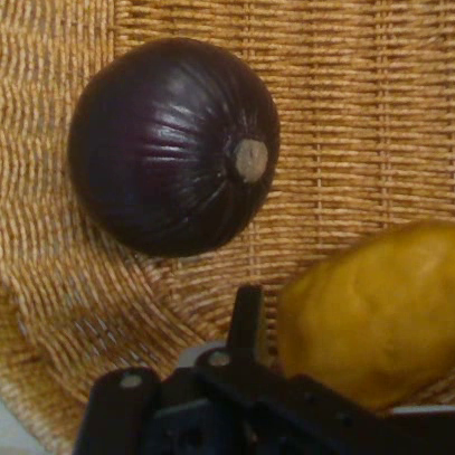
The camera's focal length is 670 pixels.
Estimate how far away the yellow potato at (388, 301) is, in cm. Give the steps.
Real size ≈ 5.6 cm
Edge pixels: (357, 242), (433, 384)
Size in the image = √((433 − 357)² + (384 − 242)²) = 161 px
Depth = focal length × real size ÷ size in the image = 670 × 5.6 ÷ 161 = 23.3 cm
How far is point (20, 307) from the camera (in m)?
0.255
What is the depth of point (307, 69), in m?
0.294
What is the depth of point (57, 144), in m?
0.291
